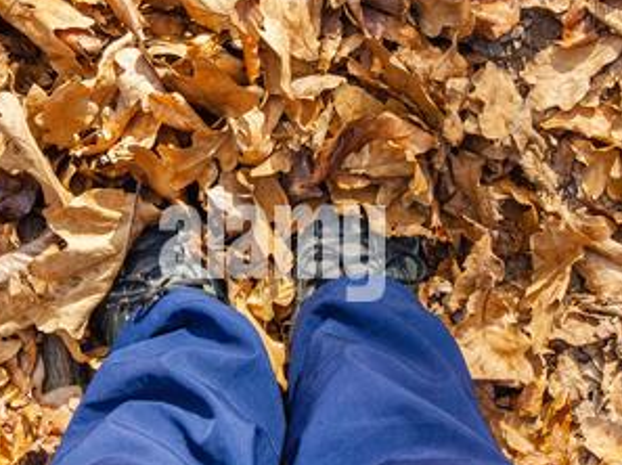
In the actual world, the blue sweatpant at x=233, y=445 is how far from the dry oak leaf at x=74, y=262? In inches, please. Approximately 8.1 inches.
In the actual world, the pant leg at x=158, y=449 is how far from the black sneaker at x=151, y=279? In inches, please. Approximately 7.7 inches.
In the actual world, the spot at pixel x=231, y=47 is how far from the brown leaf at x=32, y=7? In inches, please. Approximately 6.0 inches.
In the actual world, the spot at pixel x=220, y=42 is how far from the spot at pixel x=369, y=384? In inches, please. Approximately 11.3 inches.
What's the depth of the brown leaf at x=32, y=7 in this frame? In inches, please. It's about 37.2 inches away.
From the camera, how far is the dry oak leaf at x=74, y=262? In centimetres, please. The camera is 97.8 centimetres from the dry oak leaf at x=74, y=262.
